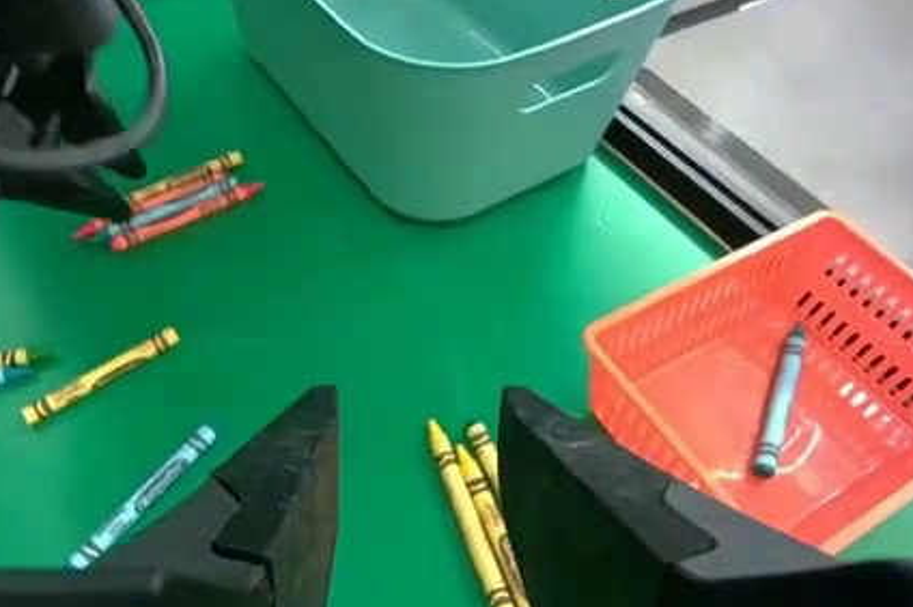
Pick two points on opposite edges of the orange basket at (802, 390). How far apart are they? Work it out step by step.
True span ≈ 11.6 cm
Edge pixels: (724, 261), (899, 507)
Span in pixels = √((899 − 724)² + (507 − 261)²) = 302 px
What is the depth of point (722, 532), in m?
0.065
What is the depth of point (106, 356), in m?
0.347
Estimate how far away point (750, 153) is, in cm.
171.1
